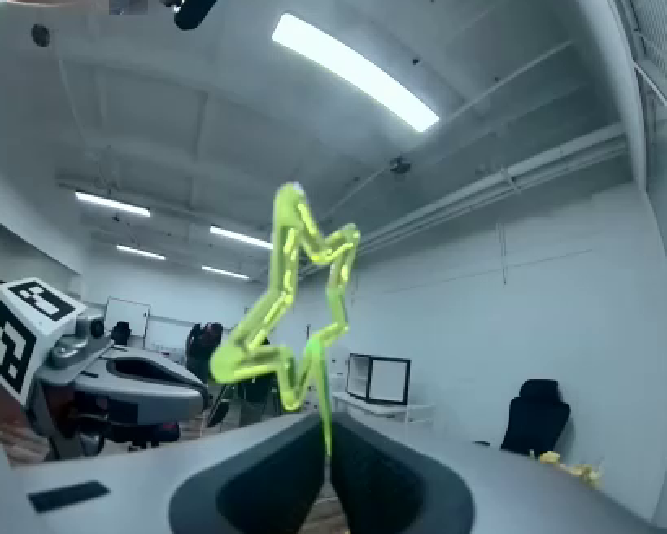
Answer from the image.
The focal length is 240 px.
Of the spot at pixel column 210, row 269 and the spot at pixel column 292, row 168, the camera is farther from the spot at pixel column 210, row 269.
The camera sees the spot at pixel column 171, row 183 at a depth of 3.9 metres.
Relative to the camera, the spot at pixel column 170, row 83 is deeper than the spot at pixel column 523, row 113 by 0.5 metres.
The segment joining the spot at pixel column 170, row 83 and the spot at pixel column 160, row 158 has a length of 1.4 metres.
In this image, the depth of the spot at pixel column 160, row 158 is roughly 3.3 metres.
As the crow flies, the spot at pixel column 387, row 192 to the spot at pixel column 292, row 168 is 1.5 metres.
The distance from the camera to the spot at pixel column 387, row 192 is 3.6 metres.
